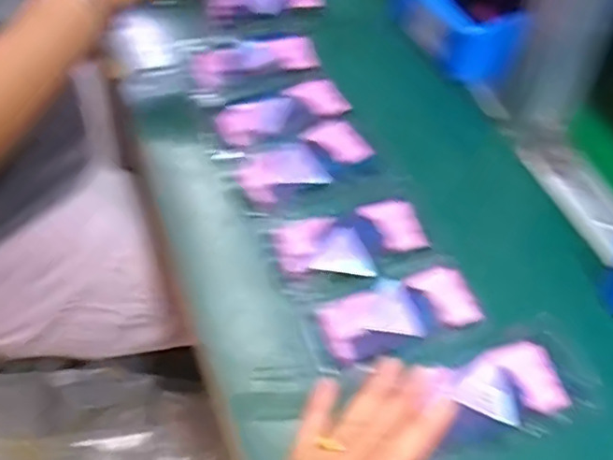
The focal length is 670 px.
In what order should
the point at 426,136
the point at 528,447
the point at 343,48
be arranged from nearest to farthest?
the point at 528,447
the point at 426,136
the point at 343,48

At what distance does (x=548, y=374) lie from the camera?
0.43 metres

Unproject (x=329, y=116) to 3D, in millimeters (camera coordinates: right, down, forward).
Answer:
(20, -98, 571)

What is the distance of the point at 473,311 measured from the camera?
0.45 meters

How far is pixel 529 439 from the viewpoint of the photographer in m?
0.41

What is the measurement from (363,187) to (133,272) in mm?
302

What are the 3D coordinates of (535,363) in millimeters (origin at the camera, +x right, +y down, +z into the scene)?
(151, 88, 432)

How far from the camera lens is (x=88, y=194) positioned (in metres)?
0.69

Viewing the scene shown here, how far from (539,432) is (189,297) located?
43.5 centimetres

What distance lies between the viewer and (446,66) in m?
0.61

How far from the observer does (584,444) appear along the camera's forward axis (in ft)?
1.32

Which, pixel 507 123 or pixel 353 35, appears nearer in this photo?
pixel 507 123

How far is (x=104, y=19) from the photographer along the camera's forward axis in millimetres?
586

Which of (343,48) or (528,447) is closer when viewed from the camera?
(528,447)

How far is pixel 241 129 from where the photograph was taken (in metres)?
0.57

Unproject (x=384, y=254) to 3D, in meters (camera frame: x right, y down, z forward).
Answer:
(0.057, 0.018, 0.487)

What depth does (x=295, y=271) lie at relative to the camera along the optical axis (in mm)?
484

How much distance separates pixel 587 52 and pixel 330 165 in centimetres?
21.2

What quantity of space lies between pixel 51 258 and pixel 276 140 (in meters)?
0.28

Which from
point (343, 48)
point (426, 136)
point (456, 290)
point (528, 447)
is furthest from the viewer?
point (343, 48)

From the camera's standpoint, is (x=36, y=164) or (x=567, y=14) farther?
(x=36, y=164)

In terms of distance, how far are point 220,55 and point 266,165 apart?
5.32 inches
